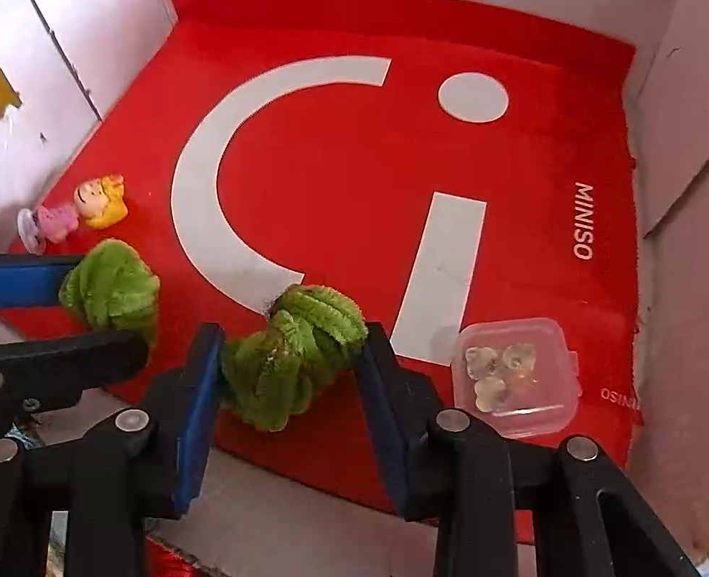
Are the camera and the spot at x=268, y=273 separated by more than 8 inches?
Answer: Nope
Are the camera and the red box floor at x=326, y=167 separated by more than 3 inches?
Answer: Yep
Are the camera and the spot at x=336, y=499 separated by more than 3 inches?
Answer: Yep
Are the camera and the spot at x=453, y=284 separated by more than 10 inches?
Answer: Nope
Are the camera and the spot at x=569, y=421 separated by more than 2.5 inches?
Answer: Yep
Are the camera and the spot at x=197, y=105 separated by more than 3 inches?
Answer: Yep
